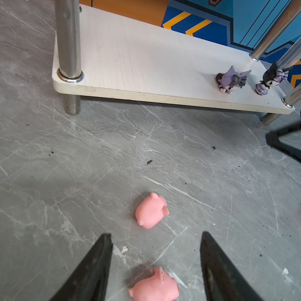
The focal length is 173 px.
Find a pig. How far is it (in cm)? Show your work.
Location: (155, 286)
Edges: (135, 284), (177, 284)
Size in the image = 177 - 135 = 42 px
True size ≈ 4.4 cm
Depth = focal length · true size / size in the image = 173 · 4.4 / 42 = 18.1 cm
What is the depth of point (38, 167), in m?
0.215
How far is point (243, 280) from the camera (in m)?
0.062
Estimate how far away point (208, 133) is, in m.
0.358
